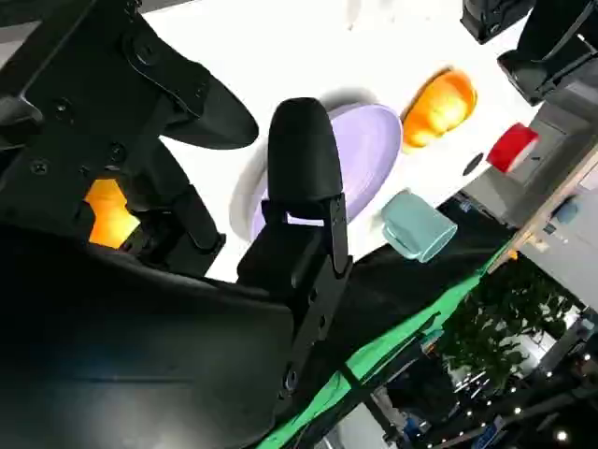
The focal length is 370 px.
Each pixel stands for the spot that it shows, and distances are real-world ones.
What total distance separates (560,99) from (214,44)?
2.12m

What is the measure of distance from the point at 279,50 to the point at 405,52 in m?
0.15

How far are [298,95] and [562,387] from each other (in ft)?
18.23

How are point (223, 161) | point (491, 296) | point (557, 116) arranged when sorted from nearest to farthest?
point (223, 161), point (557, 116), point (491, 296)

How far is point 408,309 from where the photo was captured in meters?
0.99

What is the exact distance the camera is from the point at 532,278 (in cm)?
360.5

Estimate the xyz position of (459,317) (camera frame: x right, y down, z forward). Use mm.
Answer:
(1784, 998, 4062)

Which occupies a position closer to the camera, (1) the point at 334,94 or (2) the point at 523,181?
(1) the point at 334,94

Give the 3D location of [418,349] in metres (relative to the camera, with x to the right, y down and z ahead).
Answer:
(0.484, 0.494, 1.485)

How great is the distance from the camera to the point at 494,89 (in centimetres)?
53.1

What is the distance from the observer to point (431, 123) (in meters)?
0.40

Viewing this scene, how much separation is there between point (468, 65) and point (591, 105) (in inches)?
68.72

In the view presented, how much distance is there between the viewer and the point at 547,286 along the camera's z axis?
3.56 metres

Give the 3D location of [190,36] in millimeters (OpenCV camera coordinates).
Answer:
(-61, -107, 203)

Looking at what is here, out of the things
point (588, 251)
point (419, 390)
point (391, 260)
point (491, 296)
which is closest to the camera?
point (391, 260)

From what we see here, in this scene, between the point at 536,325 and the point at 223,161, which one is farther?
the point at 536,325

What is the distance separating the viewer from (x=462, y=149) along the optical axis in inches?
24.24

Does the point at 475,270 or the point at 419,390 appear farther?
the point at 419,390

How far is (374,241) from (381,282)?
1.391 ft

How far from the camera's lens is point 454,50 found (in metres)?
0.39

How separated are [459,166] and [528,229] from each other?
166.3cm

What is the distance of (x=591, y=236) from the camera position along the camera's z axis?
2050 mm

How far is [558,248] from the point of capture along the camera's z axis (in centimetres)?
228.0
